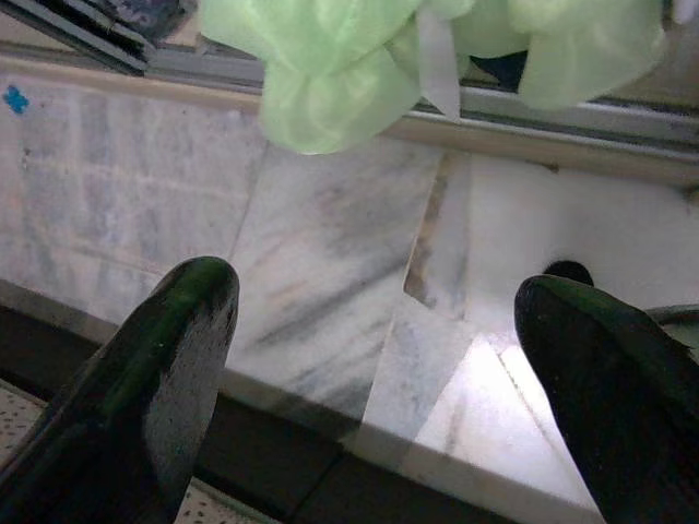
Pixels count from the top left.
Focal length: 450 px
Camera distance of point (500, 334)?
Approx. 0.604 metres.

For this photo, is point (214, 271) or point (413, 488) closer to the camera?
Point (214, 271).

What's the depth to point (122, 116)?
Approx. 0.795 metres.

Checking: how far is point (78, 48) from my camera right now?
Approx. 0.586 metres.

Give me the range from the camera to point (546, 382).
Approx. 0.091 metres.

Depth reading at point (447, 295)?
Approx. 0.628 metres.

